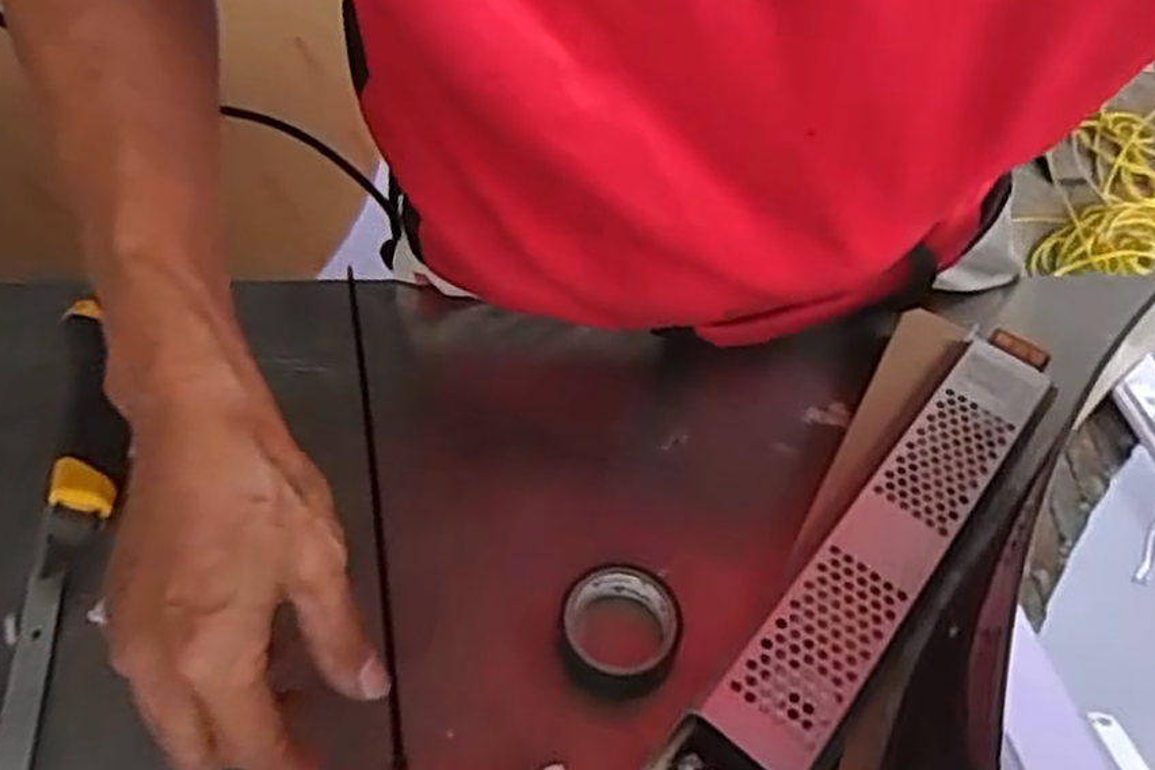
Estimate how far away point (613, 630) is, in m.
0.423
